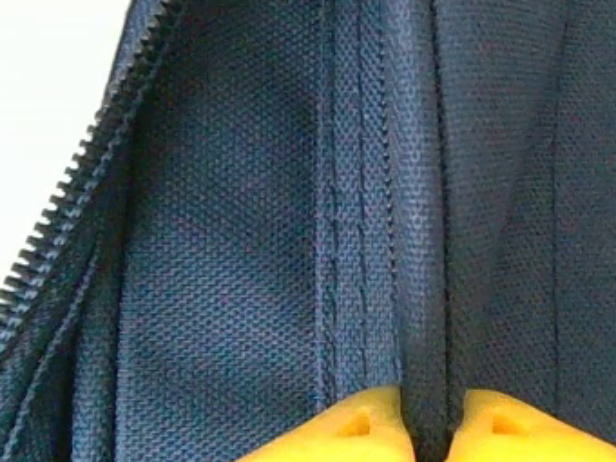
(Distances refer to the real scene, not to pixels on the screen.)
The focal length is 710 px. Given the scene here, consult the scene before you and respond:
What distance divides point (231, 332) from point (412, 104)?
0.046 metres

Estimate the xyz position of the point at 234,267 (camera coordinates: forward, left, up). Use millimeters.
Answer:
(108, 10, -5)

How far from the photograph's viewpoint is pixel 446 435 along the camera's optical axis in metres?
0.080

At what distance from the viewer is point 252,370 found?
10.8 cm

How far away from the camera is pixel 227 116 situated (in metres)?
0.107

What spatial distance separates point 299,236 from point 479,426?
0.040 m

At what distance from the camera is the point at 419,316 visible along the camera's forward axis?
0.083 m

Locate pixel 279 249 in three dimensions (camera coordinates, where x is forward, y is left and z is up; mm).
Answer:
(107, 4, -2)

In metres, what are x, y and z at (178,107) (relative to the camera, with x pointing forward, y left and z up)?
(0.107, 0.019, 0.018)

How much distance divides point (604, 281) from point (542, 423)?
1.72 inches

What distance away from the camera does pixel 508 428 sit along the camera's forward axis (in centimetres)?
8.0

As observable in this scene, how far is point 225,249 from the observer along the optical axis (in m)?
0.108

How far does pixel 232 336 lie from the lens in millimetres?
108

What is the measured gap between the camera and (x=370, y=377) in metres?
0.100

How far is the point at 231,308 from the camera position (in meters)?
0.108
